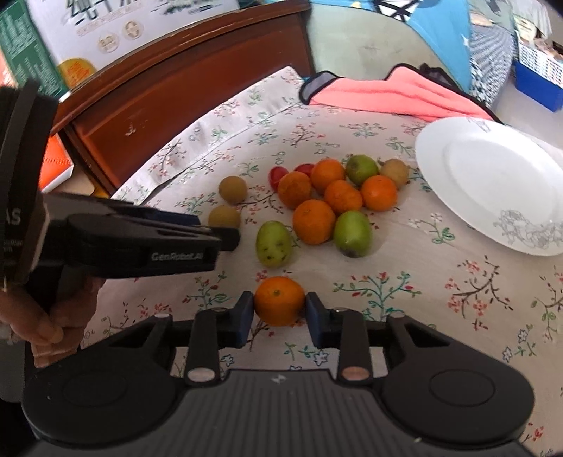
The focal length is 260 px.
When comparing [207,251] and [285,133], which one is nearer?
[207,251]

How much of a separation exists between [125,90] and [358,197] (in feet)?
1.038

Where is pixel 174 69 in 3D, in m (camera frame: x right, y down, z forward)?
(-0.145, -0.234, 0.294)

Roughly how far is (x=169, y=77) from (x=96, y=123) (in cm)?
11.9

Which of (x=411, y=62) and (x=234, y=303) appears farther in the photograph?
(x=411, y=62)

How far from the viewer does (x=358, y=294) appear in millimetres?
166

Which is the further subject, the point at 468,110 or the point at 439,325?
the point at 468,110

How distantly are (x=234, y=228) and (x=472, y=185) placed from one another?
0.217 meters

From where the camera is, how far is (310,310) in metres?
0.115

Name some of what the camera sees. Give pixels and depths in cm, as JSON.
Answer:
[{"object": "orange", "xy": [279, 301], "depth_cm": 12.7}]

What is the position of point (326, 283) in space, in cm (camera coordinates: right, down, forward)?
(3.3, 3.3, 17.8)

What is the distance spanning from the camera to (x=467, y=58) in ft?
0.812

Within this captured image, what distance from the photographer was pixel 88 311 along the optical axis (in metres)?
0.124

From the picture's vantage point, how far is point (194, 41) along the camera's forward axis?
27.6 cm

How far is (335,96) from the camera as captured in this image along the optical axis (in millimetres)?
332

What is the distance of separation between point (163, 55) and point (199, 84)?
0.081m

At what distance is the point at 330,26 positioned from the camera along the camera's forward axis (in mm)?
369

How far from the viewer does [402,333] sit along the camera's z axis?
0.072 m
